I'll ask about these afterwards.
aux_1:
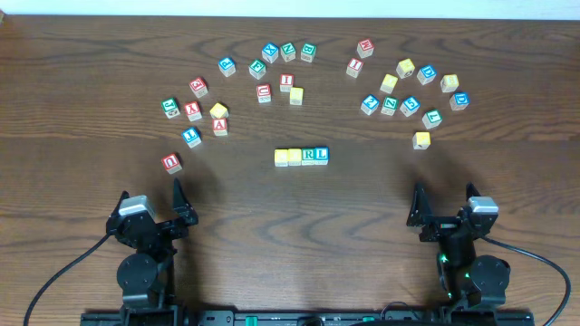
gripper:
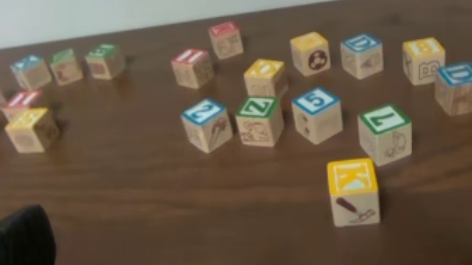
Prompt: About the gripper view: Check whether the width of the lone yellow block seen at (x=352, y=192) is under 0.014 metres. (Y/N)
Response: N.

